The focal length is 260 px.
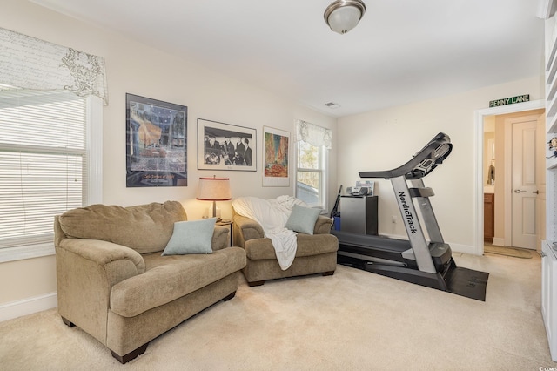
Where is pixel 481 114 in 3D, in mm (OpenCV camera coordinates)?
(2961, -1033, 3809)

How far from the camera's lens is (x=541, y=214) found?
3.88 m

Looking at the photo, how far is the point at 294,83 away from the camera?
3.69m

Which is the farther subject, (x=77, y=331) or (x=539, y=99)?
(x=539, y=99)

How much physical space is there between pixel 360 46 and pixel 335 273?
2.50 m

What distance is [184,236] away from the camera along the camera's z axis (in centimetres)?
228

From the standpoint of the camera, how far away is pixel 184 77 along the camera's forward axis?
120 inches

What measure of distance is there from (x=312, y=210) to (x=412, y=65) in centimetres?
210

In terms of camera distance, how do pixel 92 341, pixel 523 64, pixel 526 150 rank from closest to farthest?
1. pixel 92 341
2. pixel 523 64
3. pixel 526 150

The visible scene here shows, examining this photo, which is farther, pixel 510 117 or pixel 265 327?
pixel 510 117

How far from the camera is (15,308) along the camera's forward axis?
2.02 metres

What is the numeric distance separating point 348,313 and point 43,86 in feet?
10.1

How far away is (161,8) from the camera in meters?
2.14

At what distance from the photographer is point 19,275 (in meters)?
2.05

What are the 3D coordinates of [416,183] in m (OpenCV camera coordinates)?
(1.71, -0.03, 3.25)

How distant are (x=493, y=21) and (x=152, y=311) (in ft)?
11.5

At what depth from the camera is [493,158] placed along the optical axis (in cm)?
506

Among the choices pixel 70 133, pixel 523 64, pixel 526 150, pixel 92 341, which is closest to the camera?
pixel 92 341

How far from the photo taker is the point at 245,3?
6.80ft

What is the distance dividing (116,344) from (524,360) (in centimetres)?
242

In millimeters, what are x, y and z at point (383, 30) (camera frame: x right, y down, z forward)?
(966, -1423, 2408)

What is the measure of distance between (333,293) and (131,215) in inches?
77.7

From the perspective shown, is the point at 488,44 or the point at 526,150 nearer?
the point at 488,44
